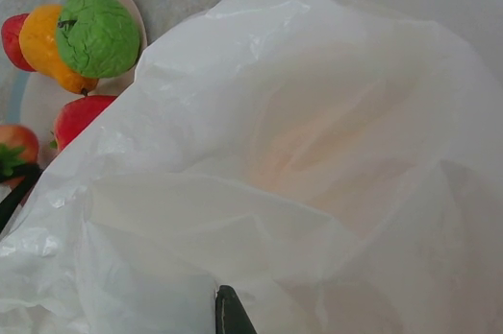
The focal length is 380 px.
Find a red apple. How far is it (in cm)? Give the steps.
Location: (12, 25)
Endpoints: (13, 16), (19, 68)
Span in the image = sqrt((19 - 13)^2 + (68 - 16)^2) = 52 px
Physical span: about 5.2 cm
Distance from the camera = focal length * physical span / span in the image = 380 * 5.2 / 52 = 38.0 cm
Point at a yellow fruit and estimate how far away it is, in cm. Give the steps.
Location: (37, 44)
Endpoints: (32, 12), (72, 92)
Span in the image = sqrt((72 - 32)^2 + (92 - 12)^2) = 89 px
Physical span: about 7.9 cm
Distance from the camera = focal length * physical span / span in the image = 380 * 7.9 / 89 = 33.7 cm
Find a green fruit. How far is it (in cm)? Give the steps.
Location: (98, 32)
Endpoints: (56, 34), (138, 34)
Span in the image = 138 - 56 = 82 px
Physical span: about 6.7 cm
Distance from the camera = focal length * physical span / span in the image = 380 * 6.7 / 82 = 31.0 cm
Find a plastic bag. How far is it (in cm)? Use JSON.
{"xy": [303, 152], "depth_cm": 21.4}
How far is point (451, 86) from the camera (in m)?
0.177
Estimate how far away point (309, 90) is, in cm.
20.8
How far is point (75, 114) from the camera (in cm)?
30.1
